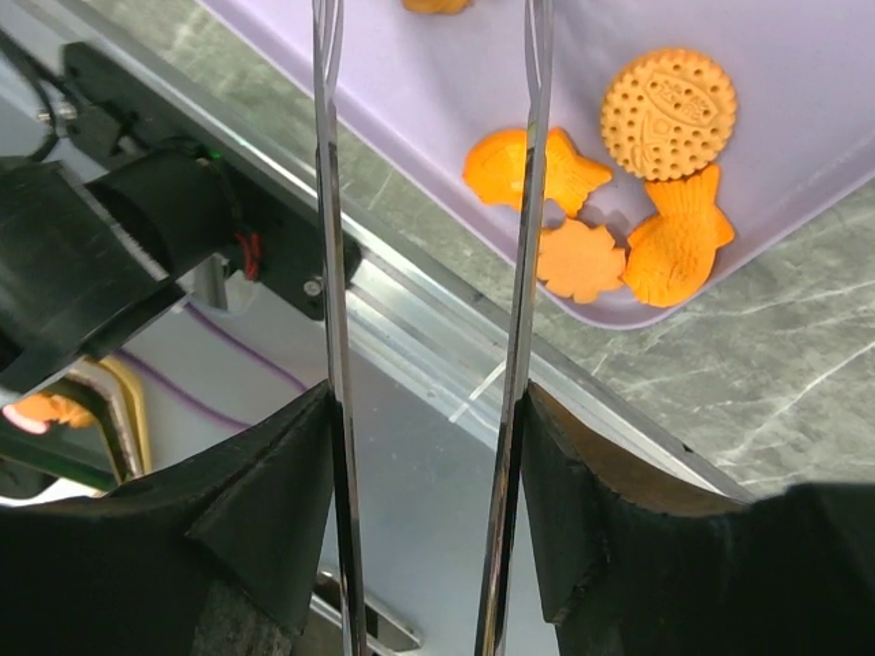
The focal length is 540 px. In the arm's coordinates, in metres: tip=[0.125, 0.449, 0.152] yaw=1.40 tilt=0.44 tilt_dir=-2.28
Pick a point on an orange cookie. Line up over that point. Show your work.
Orange cookie: pixel (670, 103)
Spot straight below the gripper: (547, 204)
Offset right in the picture: about 0.043 m
Offset up in the picture: about 0.050 m
Picture right, in the arm's axes = (cos(yaw), sin(yaw)) = (cos(1.40), sin(1.40)) = (0.170, 0.985)
Picture up, in the arm's axes = (-sin(yaw), cos(yaw)) = (-0.985, 0.170)
Move = offset right * picture right + offset up * picture up = 0.043 * (0.170, 0.985) + 0.050 * (-0.985, 0.170) = (-0.042, 0.051) m
Goal = tip + move = (0.125, 0.449) + (-0.042, 0.051) = (0.083, 0.500) m
Distance to move = sqrt((-0.042)^2 + 0.051^2) = 0.066 m
Already lined up (within 0.02 m)? 0.066 >= 0.02, so no
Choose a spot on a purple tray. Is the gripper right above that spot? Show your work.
Purple tray: pixel (429, 82)
Spot straight below the gripper: (547, 204)
Offset right in the picture: about -0.057 m
Offset up in the picture: about 0.047 m
Picture right, in the arm's axes = (cos(yaw), sin(yaw)) = (cos(1.40), sin(1.40)) = (0.170, 0.985)
Picture up, in the arm's axes = (-sin(yaw), cos(yaw)) = (-0.985, 0.170)
Move = offset right * picture right + offset up * picture up = -0.057 * (0.170, 0.985) + 0.047 * (-0.985, 0.170) = (-0.056, -0.048) m
Goal = tip + move = (0.125, 0.449) + (-0.056, -0.048) = (0.069, 0.401) m
Distance to move = sqrt((-0.056)^2 + (-0.048)^2) = 0.074 m
Lined up (within 0.02 m)? 0.074 >= 0.02, so no
